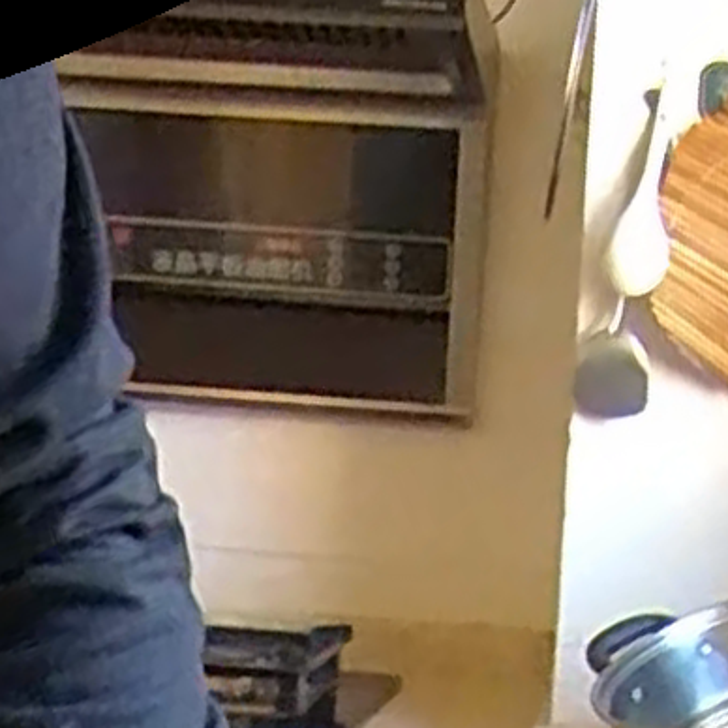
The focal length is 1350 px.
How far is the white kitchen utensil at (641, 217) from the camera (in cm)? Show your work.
Edges: (657, 88), (655, 288)
Physical size ≈ 19.2 cm
Size in pixels = √((657 − 655)² + (288 − 88)²) = 200 px
Depth = focal length × physical size / size in pixels = 1350 × 19.2 / 200 = 129.6 cm
